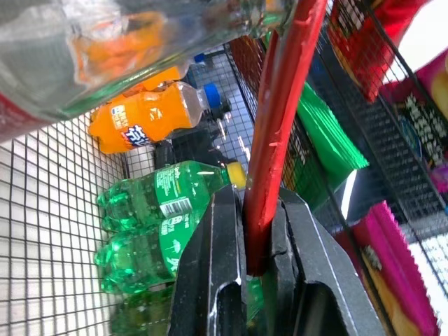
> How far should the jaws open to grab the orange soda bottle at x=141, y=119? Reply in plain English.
5.6 centimeters or so.
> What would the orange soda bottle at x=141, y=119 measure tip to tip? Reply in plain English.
Roughly 15.7 centimeters at its longest.
